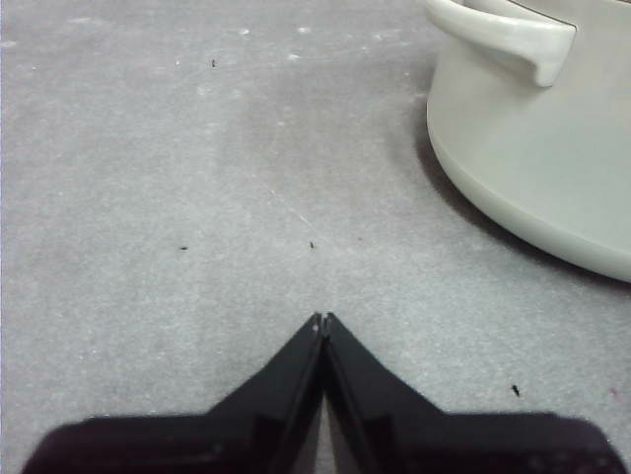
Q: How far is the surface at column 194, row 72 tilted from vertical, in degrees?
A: 90°
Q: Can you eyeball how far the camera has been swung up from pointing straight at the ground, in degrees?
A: 45°
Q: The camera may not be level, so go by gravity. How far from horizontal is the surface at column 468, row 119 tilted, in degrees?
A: 89°
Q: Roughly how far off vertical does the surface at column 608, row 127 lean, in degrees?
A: 2°
